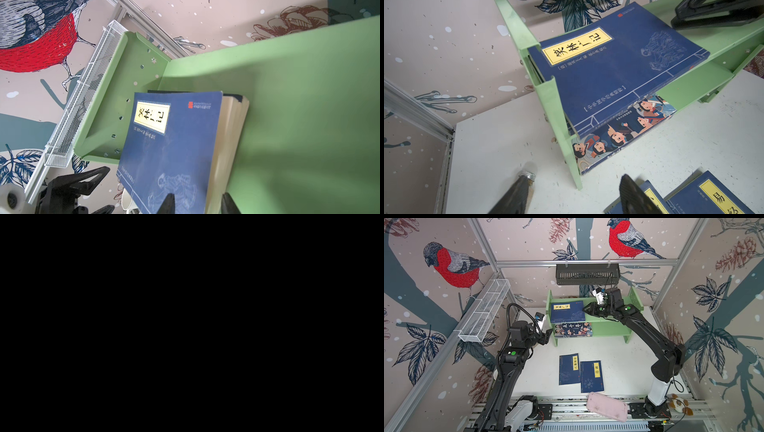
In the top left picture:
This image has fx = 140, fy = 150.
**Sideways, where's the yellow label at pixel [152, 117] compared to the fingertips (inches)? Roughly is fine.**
left 2

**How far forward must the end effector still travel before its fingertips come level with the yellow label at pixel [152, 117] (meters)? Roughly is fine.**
0.10

